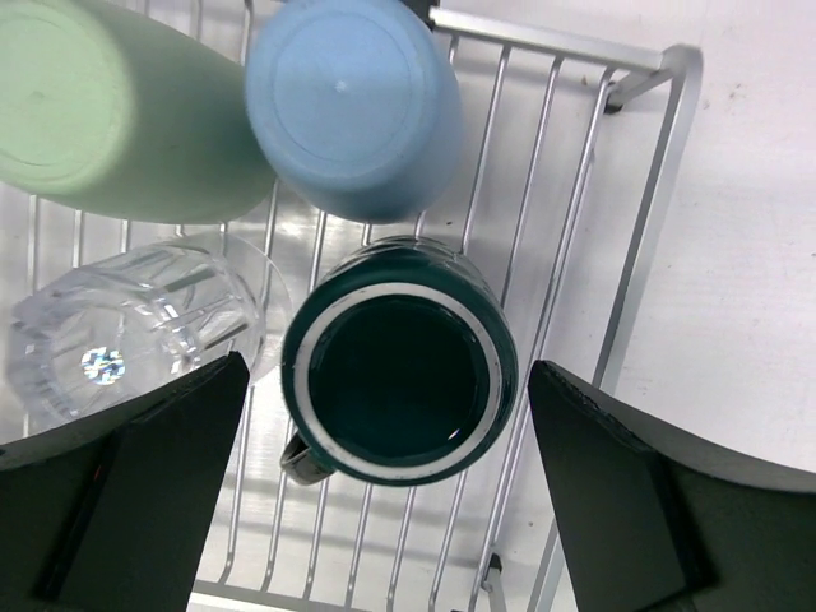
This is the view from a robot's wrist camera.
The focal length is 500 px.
### How far is it, along the gripper's heading, from the fingertips to the blue cup at (355, 102)?
about 4.1cm

### sideways move needed to align with the rack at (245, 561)?
left: 10.3cm

### How far is the mug at (400, 364) from the end effector fingertips?
about 1.7cm

### What is the lateral distance, with direction, from the gripper tips to the blue cup at (355, 102)?
left: 0.8cm

